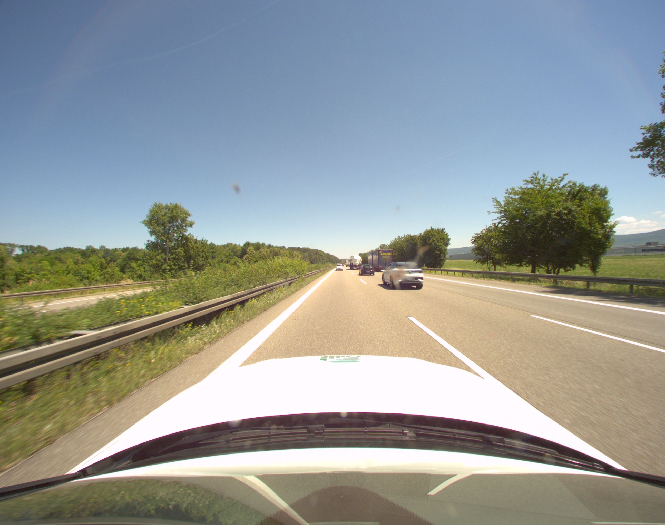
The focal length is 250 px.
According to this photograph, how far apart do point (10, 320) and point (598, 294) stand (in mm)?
17676

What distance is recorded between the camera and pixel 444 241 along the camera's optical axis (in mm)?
49569

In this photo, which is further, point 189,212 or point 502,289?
point 189,212

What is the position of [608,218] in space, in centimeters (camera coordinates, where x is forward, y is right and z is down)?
(1829, 1994, -308)

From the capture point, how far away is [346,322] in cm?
637

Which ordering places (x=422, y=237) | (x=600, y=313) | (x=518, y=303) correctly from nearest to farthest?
(x=600, y=313), (x=518, y=303), (x=422, y=237)

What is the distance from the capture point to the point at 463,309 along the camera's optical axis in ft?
26.6

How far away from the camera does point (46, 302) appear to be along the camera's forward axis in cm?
323

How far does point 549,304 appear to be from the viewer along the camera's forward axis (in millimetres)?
8677

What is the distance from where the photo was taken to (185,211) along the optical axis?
38.0 m

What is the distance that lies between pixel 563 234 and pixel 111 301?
28.1 metres

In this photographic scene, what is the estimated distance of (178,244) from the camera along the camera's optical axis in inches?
1490

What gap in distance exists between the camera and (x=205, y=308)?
5.76 metres

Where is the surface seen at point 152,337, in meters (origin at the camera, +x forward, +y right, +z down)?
(4.53, -3.37, 1.37)

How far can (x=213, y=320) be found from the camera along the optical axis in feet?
20.7

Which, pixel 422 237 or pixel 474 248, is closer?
pixel 474 248

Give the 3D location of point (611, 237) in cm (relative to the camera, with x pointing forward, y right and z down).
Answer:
(1849, 2041, -173)

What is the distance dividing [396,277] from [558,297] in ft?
22.5

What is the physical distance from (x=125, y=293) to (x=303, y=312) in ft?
14.5

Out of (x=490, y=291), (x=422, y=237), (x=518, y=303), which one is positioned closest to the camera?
(x=518, y=303)

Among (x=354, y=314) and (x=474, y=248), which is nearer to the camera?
(x=354, y=314)

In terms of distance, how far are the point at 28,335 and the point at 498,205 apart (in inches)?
1272

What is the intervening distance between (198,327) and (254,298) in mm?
4071
